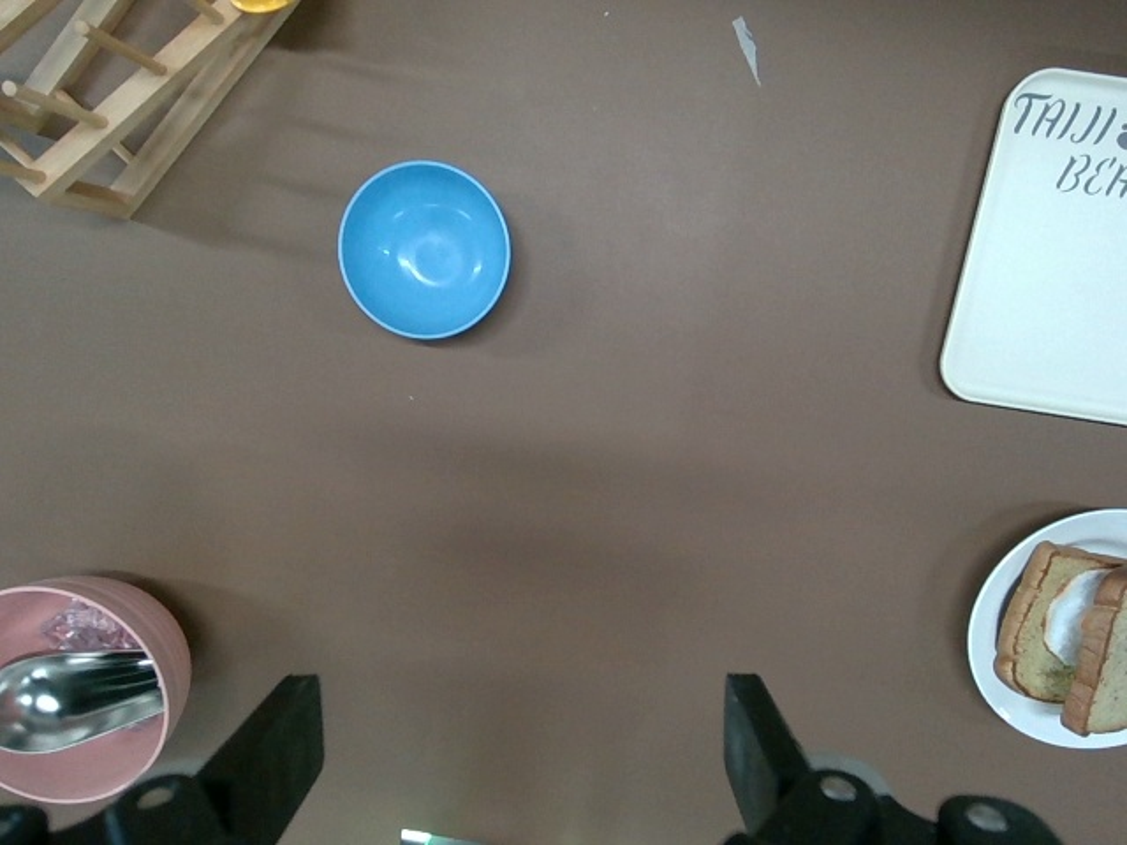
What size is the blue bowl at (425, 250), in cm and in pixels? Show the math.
Physical size ≈ 13.7 cm
Opposite edges: (424, 161), (424, 338)
Size in the image = 338 - 161 = 177 px
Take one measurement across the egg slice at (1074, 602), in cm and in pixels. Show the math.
Physical size ≈ 7.4 cm
Opposite edges: (1055, 654), (1085, 573)
Size in the image = √((1085 - 1055)² + (654 - 573)²) = 86 px
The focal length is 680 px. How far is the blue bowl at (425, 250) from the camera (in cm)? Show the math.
Distance = focal length · physical size / size in the image = 680 · 13.7 / 177 = 52.6 cm
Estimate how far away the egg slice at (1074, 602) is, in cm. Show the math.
Distance = focal length · physical size / size in the image = 680 · 7.4 / 86 = 58.5 cm
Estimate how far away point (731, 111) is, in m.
0.55
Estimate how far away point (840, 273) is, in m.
0.56
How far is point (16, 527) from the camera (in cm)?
63.3
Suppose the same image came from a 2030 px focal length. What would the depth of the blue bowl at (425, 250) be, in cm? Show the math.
Distance = focal length · physical size / size in the image = 2030 · 13.7 / 177 = 157.1 cm
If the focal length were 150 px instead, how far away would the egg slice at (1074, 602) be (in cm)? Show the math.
Distance = focal length · physical size / size in the image = 150 · 7.4 / 86 = 12.9 cm
